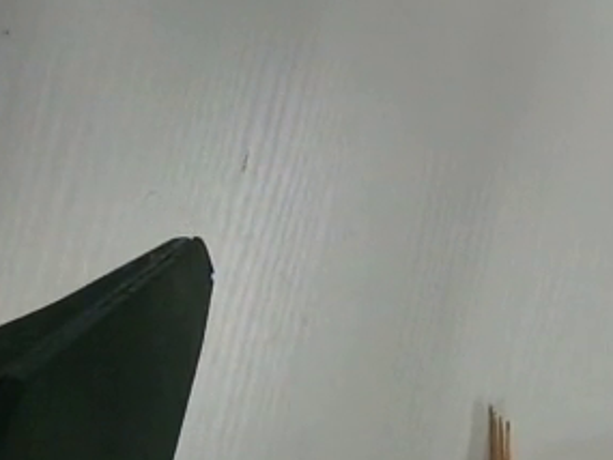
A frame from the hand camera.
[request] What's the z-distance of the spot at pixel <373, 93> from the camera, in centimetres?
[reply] 30.8cm or so.
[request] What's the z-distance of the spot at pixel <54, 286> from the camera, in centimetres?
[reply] 28.3cm or so.
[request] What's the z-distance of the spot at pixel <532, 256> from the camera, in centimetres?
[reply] 36.1cm or so.
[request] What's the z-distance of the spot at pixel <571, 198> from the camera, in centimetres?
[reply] 36.3cm or so.
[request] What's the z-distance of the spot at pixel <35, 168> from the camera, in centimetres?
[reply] 27.0cm or so.
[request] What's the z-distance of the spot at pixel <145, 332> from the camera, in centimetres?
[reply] 12.6cm or so.
